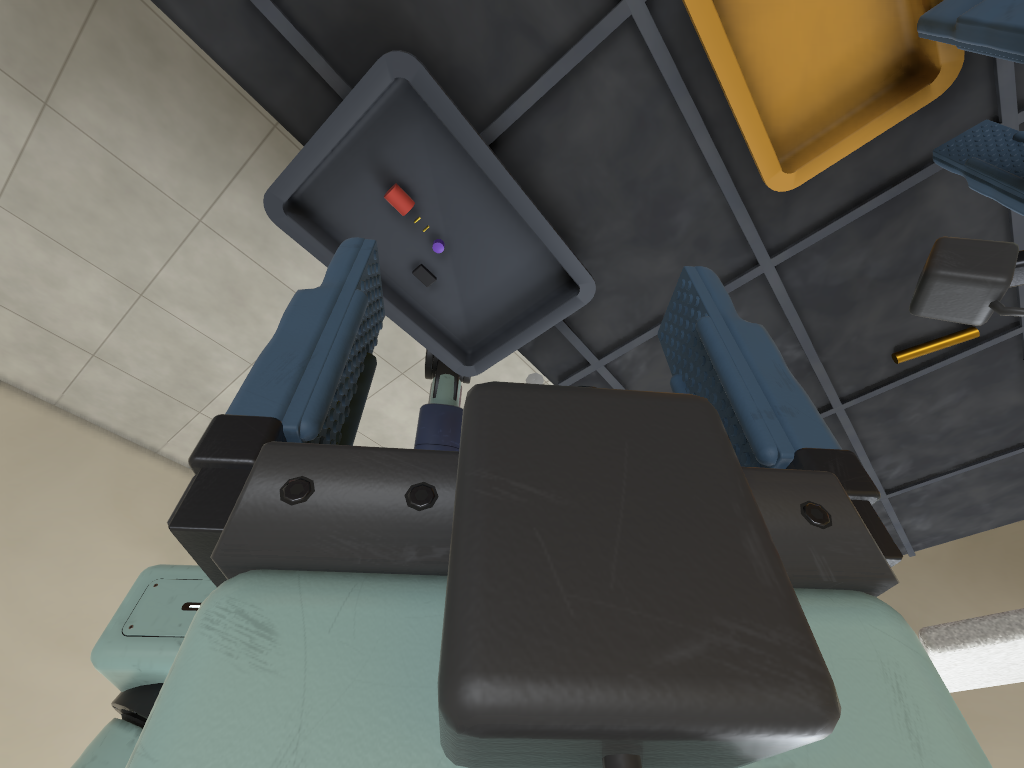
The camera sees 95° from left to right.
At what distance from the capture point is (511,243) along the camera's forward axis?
0.335 metres

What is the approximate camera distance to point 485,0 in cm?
24.9

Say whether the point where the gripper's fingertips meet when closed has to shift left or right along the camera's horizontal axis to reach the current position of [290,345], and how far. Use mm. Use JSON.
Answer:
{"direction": "left", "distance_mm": 54}

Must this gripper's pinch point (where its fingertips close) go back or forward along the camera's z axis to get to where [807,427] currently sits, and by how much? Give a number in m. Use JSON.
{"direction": "back", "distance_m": 0.055}

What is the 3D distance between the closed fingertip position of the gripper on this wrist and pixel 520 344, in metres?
0.218

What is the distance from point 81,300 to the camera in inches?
46.86

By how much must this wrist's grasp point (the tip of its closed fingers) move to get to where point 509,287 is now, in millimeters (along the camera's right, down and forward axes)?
(-7, -43, 204)

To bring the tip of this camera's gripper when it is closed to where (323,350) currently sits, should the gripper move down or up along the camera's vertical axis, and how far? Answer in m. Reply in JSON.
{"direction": "down", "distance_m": 0.023}

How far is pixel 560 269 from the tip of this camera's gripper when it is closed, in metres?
0.205

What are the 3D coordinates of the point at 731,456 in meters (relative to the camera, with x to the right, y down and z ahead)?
(0.024, 0.008, 0.052)

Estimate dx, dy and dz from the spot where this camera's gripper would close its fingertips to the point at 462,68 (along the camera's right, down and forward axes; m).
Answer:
(-0.034, -0.150, 0.114)

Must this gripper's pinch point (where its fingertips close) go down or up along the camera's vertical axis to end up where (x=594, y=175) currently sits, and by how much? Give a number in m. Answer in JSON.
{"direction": "up", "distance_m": 0.107}

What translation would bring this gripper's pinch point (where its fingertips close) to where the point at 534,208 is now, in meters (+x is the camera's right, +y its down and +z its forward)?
(0.009, -0.081, 0.144)

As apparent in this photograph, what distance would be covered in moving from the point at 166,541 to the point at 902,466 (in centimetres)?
185.6

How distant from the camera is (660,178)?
0.313 m

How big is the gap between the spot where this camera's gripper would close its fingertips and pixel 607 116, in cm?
19.4

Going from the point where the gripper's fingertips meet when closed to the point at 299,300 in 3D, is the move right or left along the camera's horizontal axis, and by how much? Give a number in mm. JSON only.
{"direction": "left", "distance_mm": 58}

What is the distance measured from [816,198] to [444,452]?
0.360 meters

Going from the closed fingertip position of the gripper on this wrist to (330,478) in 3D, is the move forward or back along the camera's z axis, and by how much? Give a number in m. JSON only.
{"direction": "back", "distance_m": 0.085}

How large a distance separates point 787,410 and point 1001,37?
232mm
